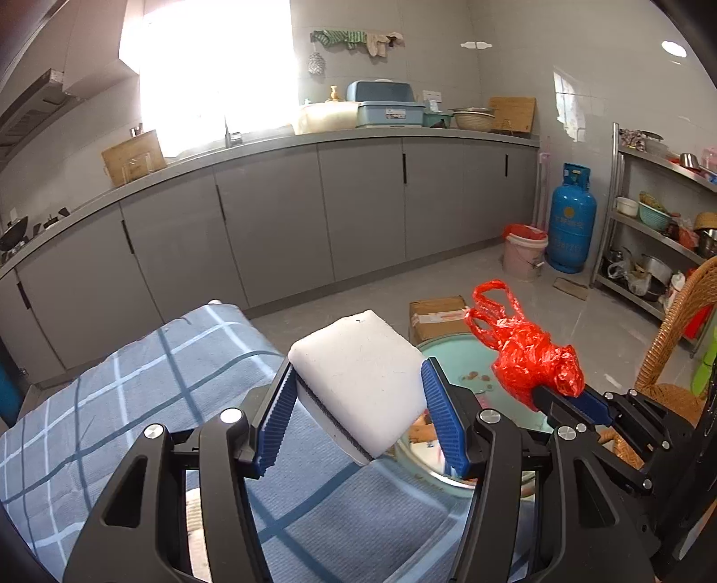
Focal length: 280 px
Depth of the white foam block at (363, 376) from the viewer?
0.11 meters
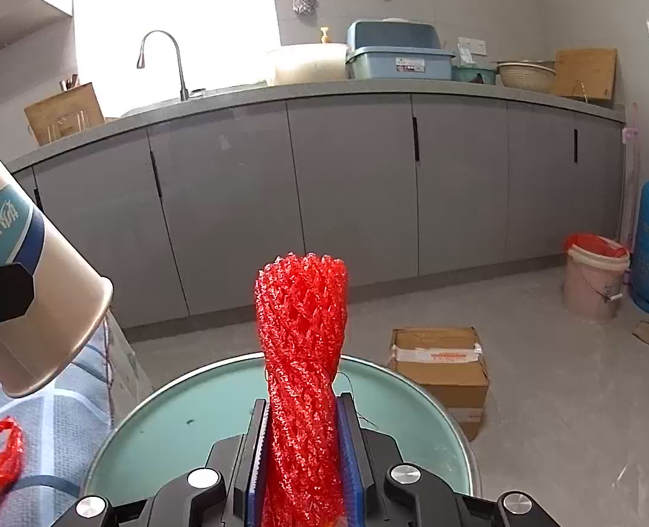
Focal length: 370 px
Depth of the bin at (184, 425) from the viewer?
0.24 meters
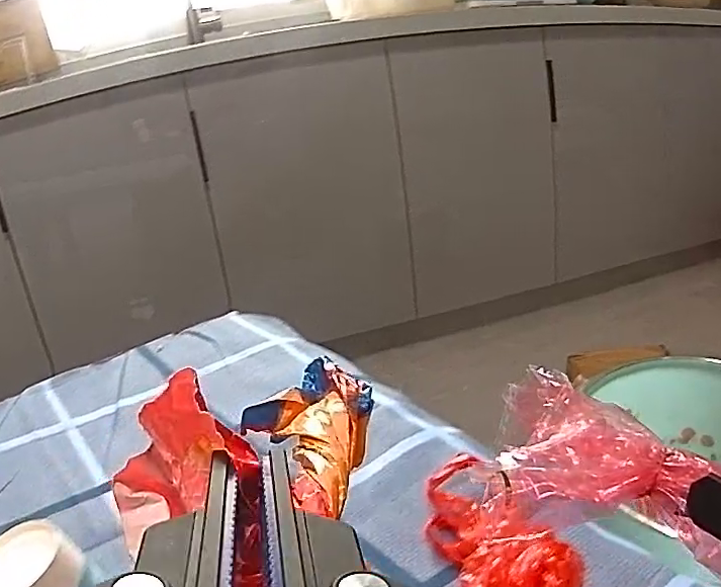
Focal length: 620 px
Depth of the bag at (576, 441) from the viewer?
0.19 meters
